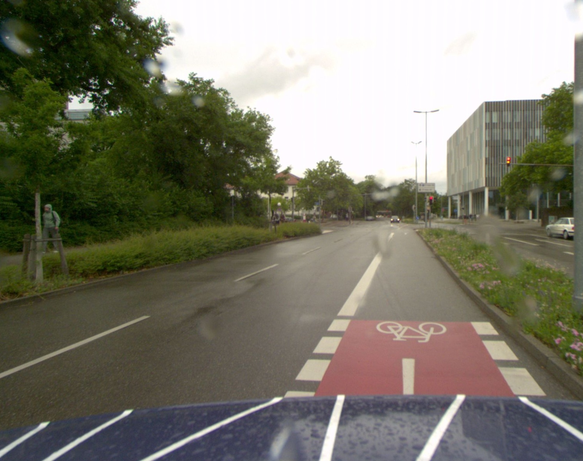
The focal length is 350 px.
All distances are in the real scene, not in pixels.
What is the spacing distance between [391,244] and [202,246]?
9406mm

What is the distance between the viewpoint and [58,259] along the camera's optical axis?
31.6 ft

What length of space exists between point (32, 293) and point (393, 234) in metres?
23.4

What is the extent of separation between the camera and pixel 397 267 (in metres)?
10.5

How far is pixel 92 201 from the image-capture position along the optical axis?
1811 centimetres

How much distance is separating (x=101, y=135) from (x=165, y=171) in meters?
19.2

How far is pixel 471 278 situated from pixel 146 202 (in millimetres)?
18795

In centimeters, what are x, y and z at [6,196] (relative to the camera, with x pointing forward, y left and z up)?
(1441, 1004, 125)

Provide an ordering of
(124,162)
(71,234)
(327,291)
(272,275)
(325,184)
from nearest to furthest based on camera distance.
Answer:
(327,291)
(272,275)
(71,234)
(124,162)
(325,184)

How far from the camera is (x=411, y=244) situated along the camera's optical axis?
56.3ft

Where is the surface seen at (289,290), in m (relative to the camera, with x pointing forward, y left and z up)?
(8.12, -0.03, -1.33)

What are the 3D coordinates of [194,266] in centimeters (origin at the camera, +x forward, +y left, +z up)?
(1261, 313, -119)

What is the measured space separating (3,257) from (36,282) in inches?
257

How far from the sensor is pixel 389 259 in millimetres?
12268

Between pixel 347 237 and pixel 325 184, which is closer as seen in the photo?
pixel 347 237

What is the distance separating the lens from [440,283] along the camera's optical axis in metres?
7.79

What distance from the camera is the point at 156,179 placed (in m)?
24.5

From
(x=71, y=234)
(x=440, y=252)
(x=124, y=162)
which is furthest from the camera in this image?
(x=124, y=162)

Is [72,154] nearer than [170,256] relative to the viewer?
Yes

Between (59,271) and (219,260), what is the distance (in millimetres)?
5788

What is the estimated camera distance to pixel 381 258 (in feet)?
41.4

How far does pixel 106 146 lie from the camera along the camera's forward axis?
47493 millimetres

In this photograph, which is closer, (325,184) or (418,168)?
(418,168)
